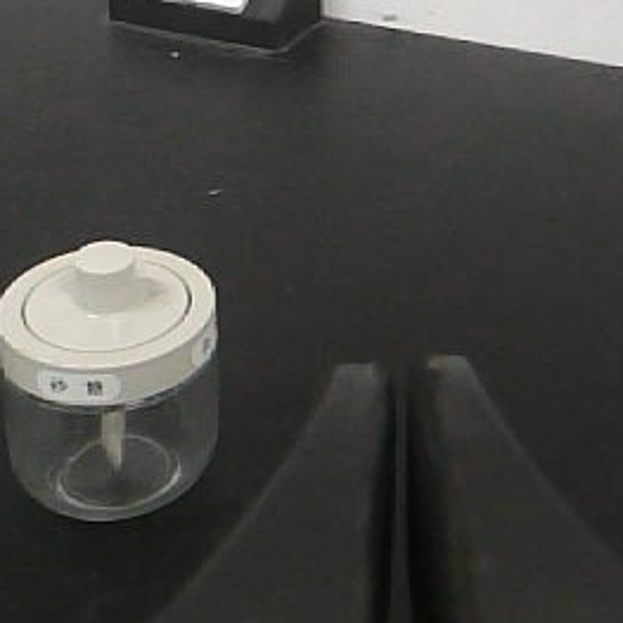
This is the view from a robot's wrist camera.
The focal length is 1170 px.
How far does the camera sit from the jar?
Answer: approximately 42.9 cm
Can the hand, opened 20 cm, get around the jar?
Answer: yes
